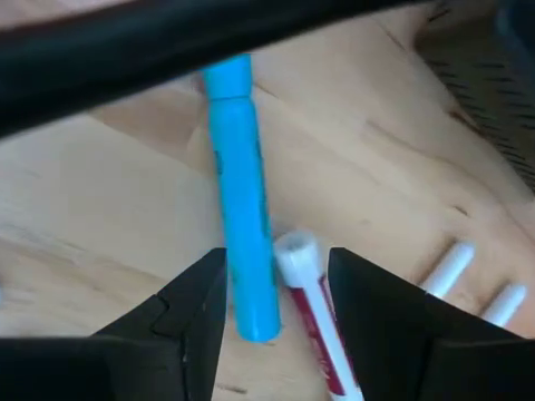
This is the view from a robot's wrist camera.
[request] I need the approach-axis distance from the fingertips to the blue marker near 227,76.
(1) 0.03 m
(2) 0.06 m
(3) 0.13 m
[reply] 1
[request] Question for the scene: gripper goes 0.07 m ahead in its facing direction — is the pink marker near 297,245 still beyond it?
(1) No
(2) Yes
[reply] 1
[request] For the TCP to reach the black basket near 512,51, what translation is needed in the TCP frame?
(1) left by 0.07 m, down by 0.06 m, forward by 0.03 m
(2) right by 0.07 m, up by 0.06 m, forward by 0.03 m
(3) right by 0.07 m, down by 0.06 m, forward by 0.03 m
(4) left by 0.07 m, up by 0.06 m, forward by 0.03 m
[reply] 2
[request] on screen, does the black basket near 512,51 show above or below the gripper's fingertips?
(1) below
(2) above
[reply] 2
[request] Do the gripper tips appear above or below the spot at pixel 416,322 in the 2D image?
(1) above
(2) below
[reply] 1
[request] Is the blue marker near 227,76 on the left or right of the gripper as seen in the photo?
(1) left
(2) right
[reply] 1
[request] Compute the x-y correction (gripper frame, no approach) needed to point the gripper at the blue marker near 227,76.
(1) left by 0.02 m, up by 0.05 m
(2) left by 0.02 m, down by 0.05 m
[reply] 1
